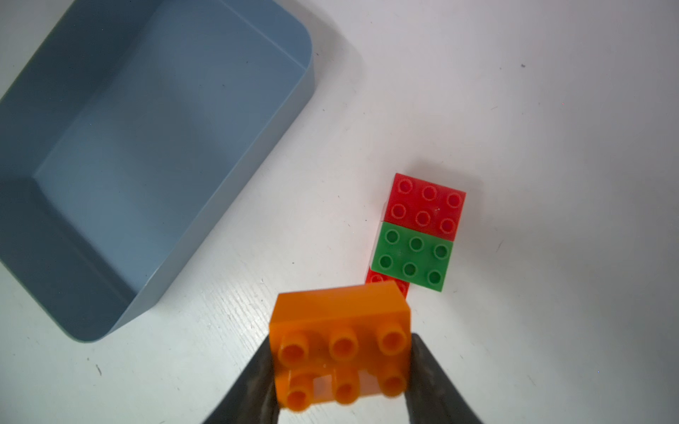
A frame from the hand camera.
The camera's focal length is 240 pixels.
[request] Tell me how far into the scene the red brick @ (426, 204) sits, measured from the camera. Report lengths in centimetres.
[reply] The camera is 16.3 cm from the red brick @ (426, 204).
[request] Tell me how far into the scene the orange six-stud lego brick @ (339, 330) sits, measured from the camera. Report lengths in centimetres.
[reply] The camera is 7.1 cm from the orange six-stud lego brick @ (339, 330).
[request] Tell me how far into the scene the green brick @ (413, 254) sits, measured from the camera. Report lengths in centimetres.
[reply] The camera is 15.9 cm from the green brick @ (413, 254).
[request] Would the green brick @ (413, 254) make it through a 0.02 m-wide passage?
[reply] No.
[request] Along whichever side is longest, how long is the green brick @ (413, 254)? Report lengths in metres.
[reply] I'd put the green brick @ (413, 254) at 0.047 m.
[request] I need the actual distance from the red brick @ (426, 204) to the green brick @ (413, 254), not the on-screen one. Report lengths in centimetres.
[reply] Around 3.3 cm, point to point.
